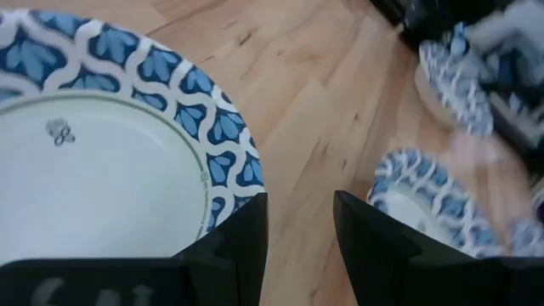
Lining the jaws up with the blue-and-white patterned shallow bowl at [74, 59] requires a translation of 12.6 centimeters to the left and 5.4 centimeters up.
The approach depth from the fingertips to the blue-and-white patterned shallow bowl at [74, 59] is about 7.0 centimeters.
